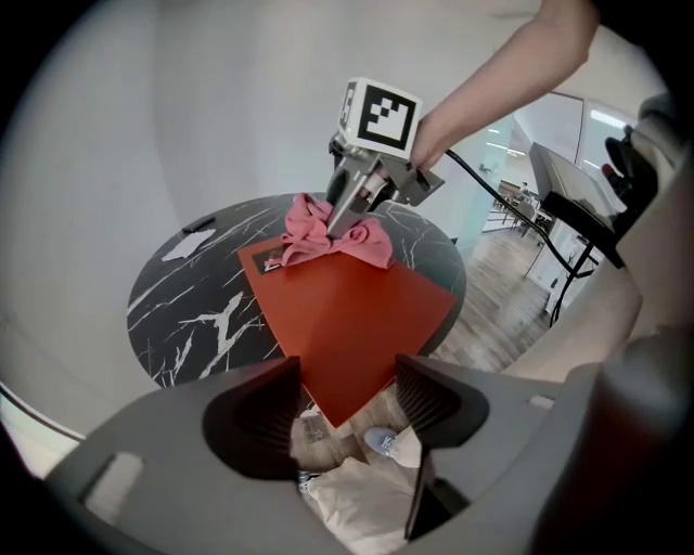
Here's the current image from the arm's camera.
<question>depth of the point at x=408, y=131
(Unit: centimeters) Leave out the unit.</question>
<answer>11.4</answer>
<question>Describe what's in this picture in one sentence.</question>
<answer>A wrist-view shot of a hand-held gripper with a black-and-white marker cube pinching a pink cloth over a red-orange panel at a round black marbled table, with the camera's own gripper jaws in the foreground.</answer>
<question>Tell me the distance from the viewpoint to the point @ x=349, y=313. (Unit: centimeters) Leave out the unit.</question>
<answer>14.6</answer>
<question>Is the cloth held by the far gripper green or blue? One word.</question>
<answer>Pink</answer>
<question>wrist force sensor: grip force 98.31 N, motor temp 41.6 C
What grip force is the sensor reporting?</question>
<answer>98.31 N</answer>
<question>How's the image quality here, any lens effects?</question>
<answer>It's bright and fairly clear, with strong fisheye distortion and black corners.</answer>
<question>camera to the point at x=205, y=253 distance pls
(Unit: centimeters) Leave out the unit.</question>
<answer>27.7</answer>
